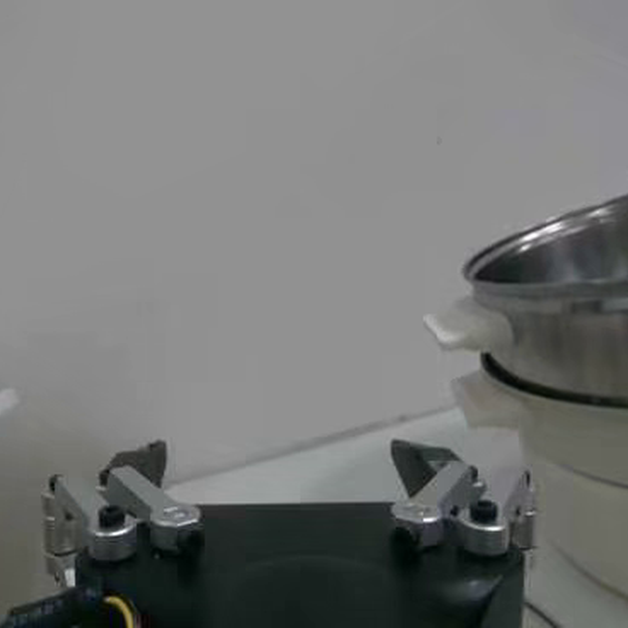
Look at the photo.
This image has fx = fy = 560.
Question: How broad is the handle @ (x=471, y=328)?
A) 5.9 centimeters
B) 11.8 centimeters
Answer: A

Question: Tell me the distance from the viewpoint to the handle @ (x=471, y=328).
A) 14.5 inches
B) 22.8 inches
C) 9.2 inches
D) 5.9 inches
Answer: A

